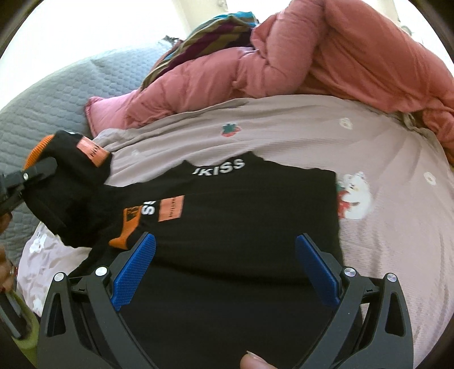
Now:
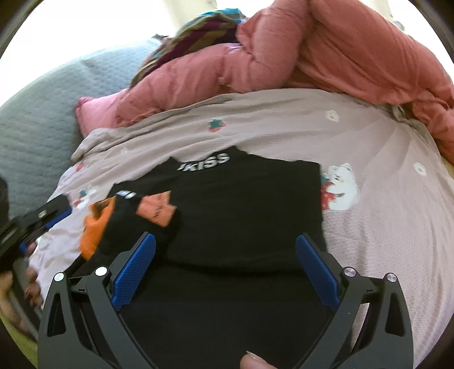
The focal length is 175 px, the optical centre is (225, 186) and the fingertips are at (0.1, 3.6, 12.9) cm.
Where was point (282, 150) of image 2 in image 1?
[298, 158]
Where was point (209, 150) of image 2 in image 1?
[224, 155]
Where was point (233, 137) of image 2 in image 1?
[249, 143]
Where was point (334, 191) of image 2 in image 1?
[350, 200]
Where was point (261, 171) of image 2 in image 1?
[277, 178]
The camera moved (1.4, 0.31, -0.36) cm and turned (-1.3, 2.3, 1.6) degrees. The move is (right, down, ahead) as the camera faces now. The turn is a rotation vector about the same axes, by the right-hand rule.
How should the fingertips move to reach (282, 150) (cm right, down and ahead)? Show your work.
Match in image 1: (298, 158)
Lens distortion: small
Corrected for the turn = (298, 158) rotated by (1.3, -2.3, -1.6) degrees = (289, 152)
Shift in x = 289 − 282 = 7 px, too small to triangulate
Depth ≈ 29.0 cm
Right of the camera ≈ 10.0 cm
Down from the camera ≈ -6.3 cm
Offset = (right, down, depth) − fingertips = (10.0, -6.3, 29.0) − (0.1, 3.6, 12.9) = (9.9, -9.9, 16.1) cm
Is that point where the fingertips would close? no
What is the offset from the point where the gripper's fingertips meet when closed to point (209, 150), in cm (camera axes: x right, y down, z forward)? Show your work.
Match in image 1: (224, 155)
Lens distortion: small
Corrected for the turn = (224, 155) rotated by (1.3, -2.3, -1.6) degrees = (216, 151)
Shift in x = 216 − 209 = 7 px, too small to triangulate
Depth ≈ 34.3 cm
Right of the camera ≈ -3.2 cm
Down from the camera ≈ -7.3 cm
Offset = (right, down, depth) − fingertips = (-3.2, -7.3, 34.3) − (0.1, 3.6, 12.9) = (-3.3, -10.9, 21.4) cm
Is that point where the fingertips would close? no
